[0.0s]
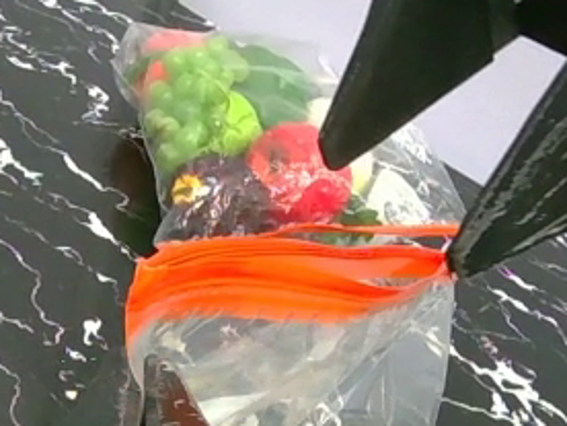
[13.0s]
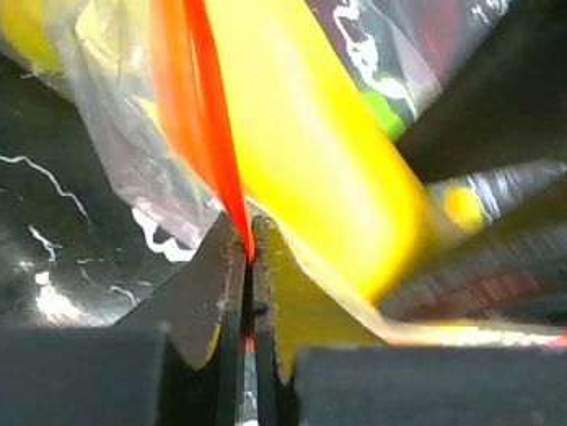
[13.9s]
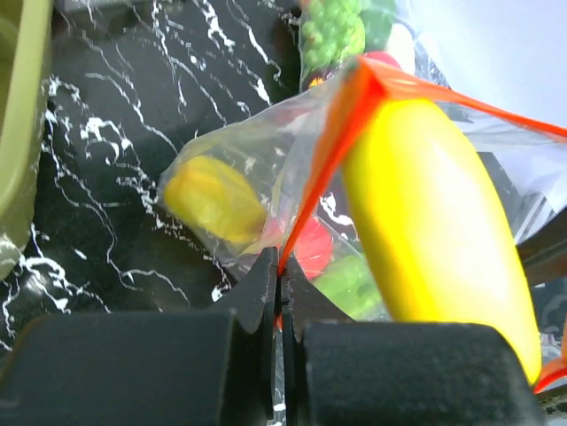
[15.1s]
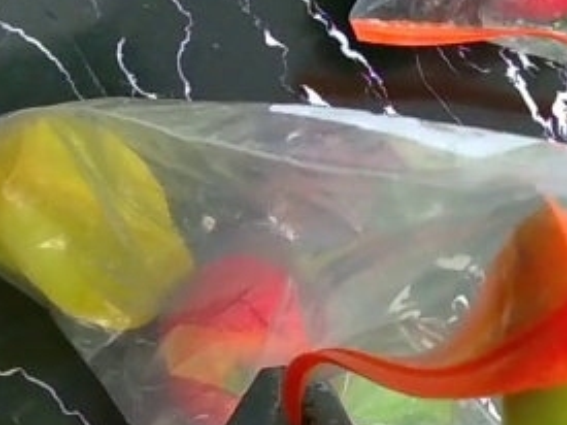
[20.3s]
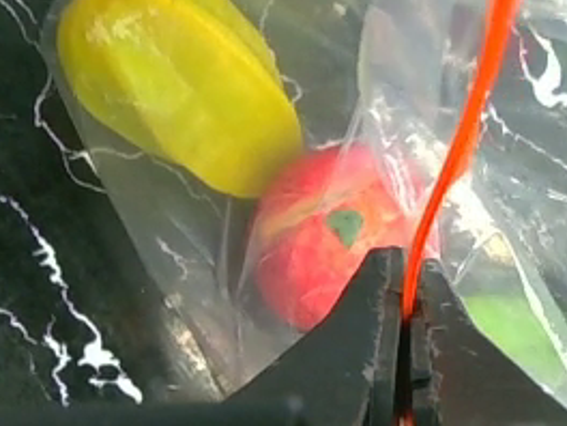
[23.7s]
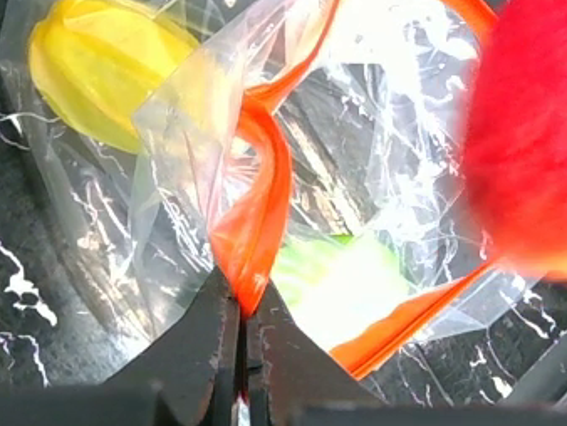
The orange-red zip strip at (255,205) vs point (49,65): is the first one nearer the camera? Yes
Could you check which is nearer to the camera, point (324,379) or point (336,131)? Point (324,379)
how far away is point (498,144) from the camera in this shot 0.117 m
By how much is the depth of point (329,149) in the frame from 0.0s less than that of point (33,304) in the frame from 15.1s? 0.048 m
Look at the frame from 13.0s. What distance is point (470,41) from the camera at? 0.440 m
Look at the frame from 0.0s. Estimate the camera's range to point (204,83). 0.581 m
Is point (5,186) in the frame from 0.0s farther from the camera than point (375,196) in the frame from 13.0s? Yes
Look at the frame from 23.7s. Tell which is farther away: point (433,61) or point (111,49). Point (433,61)
